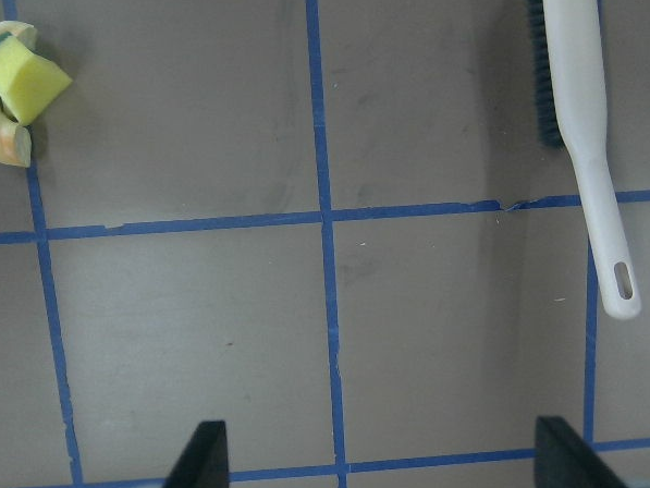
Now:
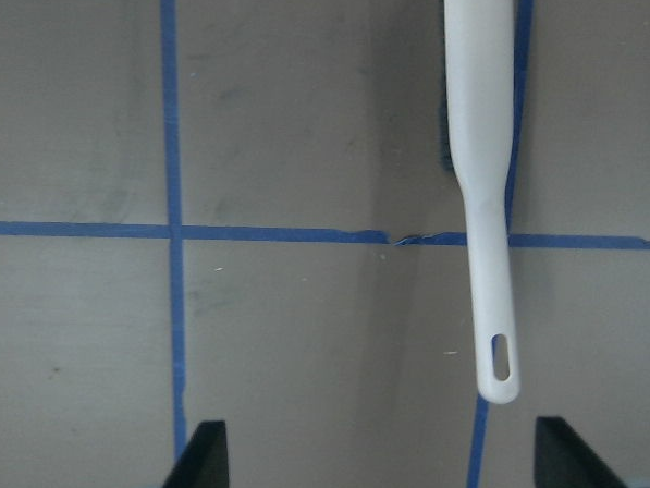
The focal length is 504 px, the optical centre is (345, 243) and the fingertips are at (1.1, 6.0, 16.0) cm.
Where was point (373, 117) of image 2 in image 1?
[482, 106]
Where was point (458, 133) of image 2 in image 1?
[564, 107]
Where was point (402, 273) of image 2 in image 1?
[514, 234]
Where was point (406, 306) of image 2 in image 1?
[520, 262]
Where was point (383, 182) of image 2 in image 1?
[494, 159]
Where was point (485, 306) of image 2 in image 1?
[604, 241]
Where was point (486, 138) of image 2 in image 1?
[588, 110]
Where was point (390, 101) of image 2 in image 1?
[494, 93]
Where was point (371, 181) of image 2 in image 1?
[484, 159]
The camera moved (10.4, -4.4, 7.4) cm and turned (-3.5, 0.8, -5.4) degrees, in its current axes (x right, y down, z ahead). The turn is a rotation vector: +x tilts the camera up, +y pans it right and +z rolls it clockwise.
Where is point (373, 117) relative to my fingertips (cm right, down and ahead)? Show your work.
Match in image 1: (482, 106)
Lens distortion: small
Without the rotation = (482, 106) rotated by (3.5, -0.8, 5.4) degrees = (491, 86)
Shift in x = 491 - 373 = 118 px
Pixels from centre = 491 - 345 = 146 px
Depth = (focal length · move right - pixels from centre · move ahead) / shift = (504 · 10.4 - 146 · 7.4) / 118 = (5241.6 - 1080.4) / 118 = 4161.2 / 118 = 35.3 cm
Right of the camera = (x - centre x) · depth / focal length = (373 - 345) · 35.3 / 504 = 2.0 cm
Down from the camera = (y - centre y) · depth / focal length = (117 - 243) · 35.3 / 504 = -8.8 cm
From the fingertips = (right, down, depth) - fingertips = (2.0, -8.8, 35.3) - (1.1, 6.0, 16.0) = (0.9, -14.8, 19.3) cm
If I closed now, would that point be between the fingertips? no
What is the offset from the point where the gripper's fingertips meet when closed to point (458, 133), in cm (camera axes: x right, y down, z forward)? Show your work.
Match in image 1: (564, 107)
Lens distortion: small
Without the rotation = (564, 107) rotated by (3.5, -0.8, 5.4) degrees = (573, 96)
Shift in x = 573 - 458 = 115 px
Pixels from centre = 573 - 345 = 228 px
Depth = (focal length · move right - pixels from centre · move ahead) / shift = (504 · 10.4 - 228 · 7.4) / 115 = (5241.6 - 1687.2) / 115 = 3554.4 / 115 = 30.9 cm
Right of the camera = (x - centre x) · depth / focal length = (458 - 345) · 30.9 / 504 = 6.9 cm
Down from the camera = (y - centre y) · depth / focal length = (133 - 243) · 30.9 / 504 = -6.7 cm
From the fingertips = (right, down, depth) - fingertips = (6.9, -6.7, 30.9) - (1.1, 6.0, 16.0) = (5.8, -12.7, 14.9) cm
If I closed now, would that point be between the fingertips? no
